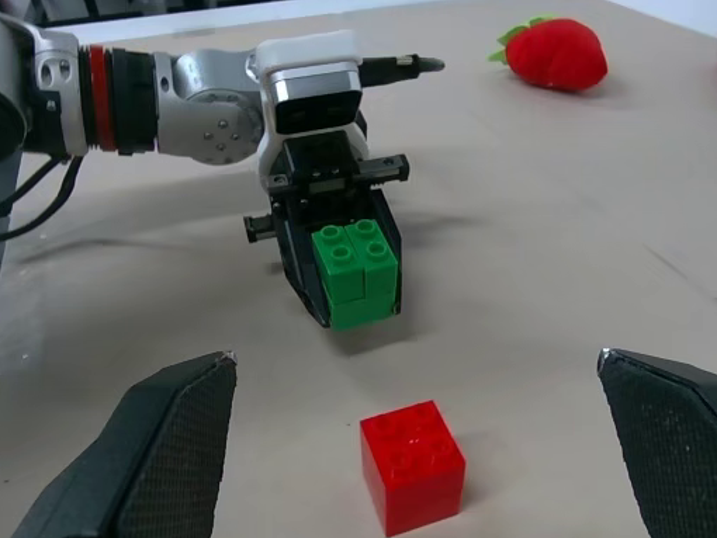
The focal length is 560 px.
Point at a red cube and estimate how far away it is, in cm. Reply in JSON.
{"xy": [415, 464], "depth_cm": 19.1}
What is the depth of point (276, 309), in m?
0.306
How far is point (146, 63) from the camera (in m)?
0.308
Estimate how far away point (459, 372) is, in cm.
26.8
